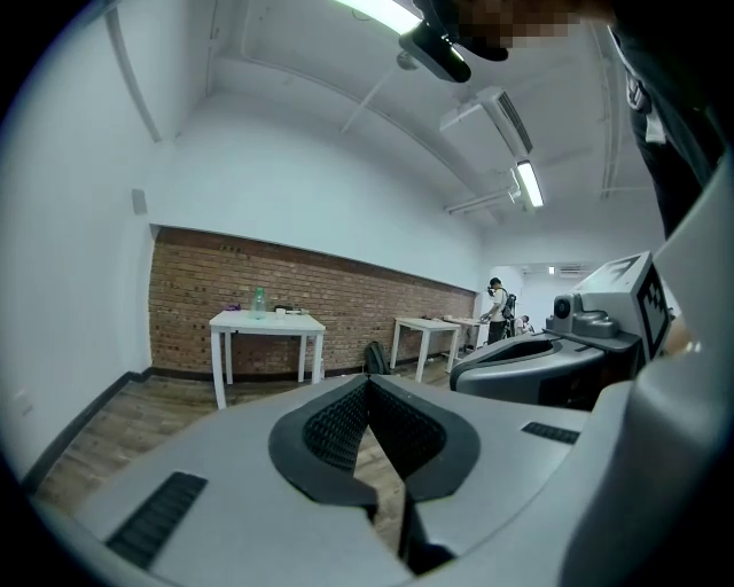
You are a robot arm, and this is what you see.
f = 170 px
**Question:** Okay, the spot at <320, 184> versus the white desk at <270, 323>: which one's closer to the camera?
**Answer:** the white desk at <270, 323>

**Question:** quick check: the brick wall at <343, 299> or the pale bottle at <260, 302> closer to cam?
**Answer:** the pale bottle

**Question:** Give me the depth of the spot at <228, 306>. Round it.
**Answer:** approximately 1.4m

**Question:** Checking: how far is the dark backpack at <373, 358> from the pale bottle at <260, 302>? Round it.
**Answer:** approximately 1.5m

